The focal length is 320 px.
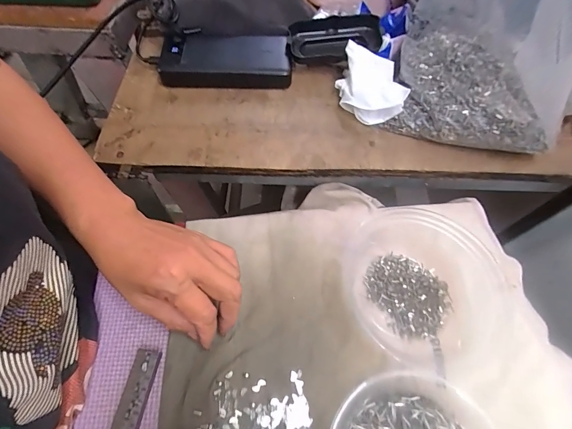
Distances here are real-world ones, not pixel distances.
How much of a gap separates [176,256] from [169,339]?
0.090m

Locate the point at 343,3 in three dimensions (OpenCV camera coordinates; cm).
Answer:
(7.8, -28.7, 43.8)

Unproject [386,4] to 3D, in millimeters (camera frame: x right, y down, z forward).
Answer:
(130, -273, 419)

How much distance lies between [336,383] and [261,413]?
0.210ft

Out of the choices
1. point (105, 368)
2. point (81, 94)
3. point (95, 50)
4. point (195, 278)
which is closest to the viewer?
point (195, 278)

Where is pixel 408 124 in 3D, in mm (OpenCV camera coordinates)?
(133, -99, 351)

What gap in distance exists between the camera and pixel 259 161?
33.8 cm

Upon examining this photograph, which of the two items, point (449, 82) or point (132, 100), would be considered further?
point (132, 100)

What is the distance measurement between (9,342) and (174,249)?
10.7 centimetres

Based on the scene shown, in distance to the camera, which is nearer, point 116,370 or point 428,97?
point 116,370

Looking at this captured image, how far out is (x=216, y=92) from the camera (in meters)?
0.389

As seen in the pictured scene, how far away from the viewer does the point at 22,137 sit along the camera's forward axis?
0.843 feet

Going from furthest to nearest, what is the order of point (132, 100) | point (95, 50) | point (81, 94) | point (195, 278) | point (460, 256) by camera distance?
1. point (81, 94)
2. point (95, 50)
3. point (132, 100)
4. point (460, 256)
5. point (195, 278)

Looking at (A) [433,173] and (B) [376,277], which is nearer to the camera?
(B) [376,277]

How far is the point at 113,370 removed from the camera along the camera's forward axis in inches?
10.52

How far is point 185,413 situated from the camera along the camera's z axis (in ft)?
0.819

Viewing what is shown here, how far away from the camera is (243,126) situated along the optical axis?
0.363 meters

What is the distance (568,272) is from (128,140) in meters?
0.620

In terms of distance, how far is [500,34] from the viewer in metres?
0.345

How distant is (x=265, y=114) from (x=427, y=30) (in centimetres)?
19.3

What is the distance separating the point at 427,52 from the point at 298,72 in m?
0.152

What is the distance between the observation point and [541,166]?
0.341 m

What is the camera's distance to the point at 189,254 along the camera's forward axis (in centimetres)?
23.7
